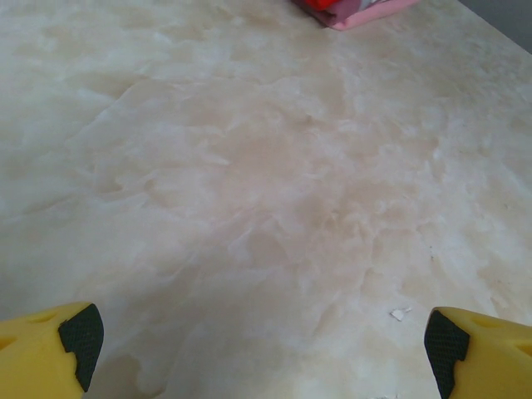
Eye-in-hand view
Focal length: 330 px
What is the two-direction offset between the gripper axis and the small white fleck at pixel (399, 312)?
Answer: Right 0.081 m / down 0.072 m
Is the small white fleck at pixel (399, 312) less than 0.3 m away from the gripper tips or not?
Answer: Yes
